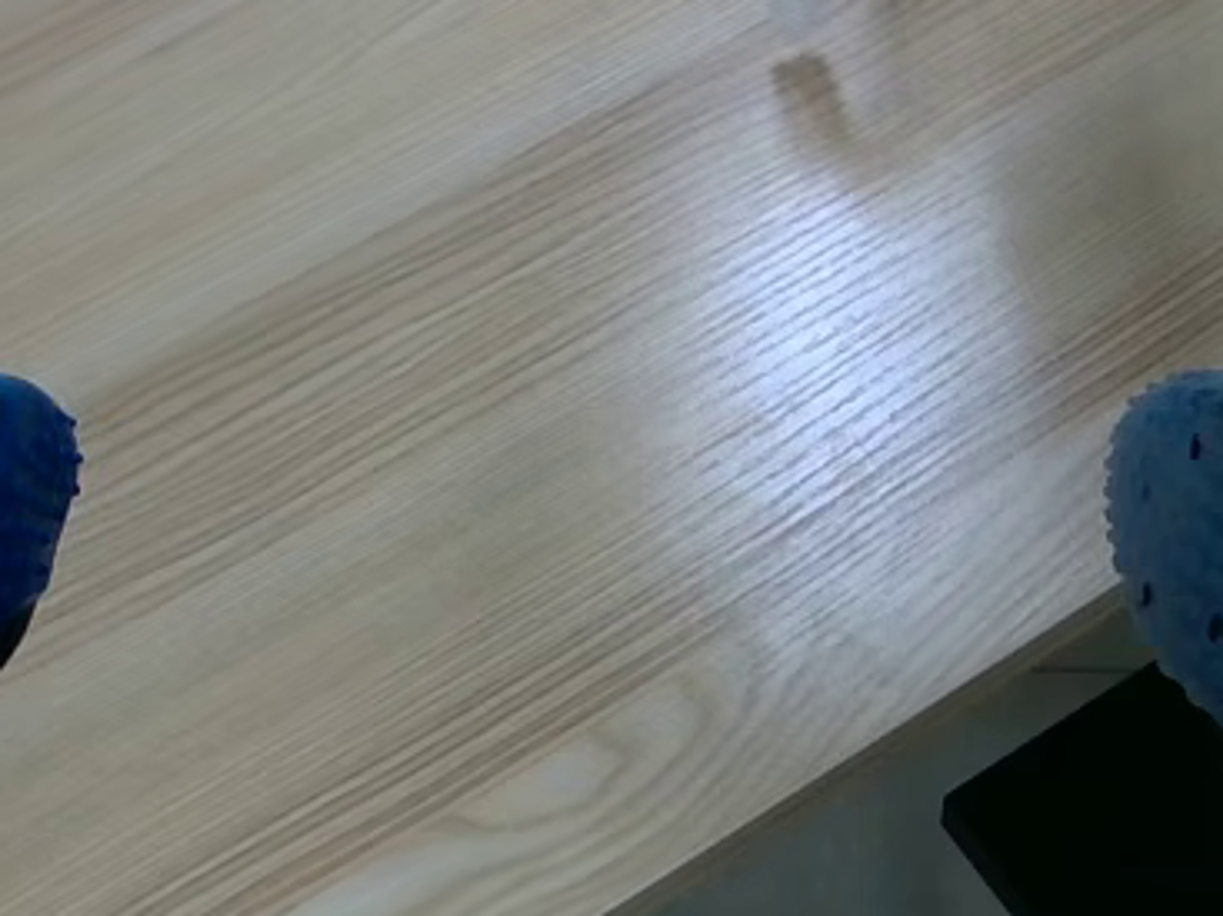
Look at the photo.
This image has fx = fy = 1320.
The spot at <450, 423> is 0.000 m above the tabletop.
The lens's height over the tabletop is 0.272 m.
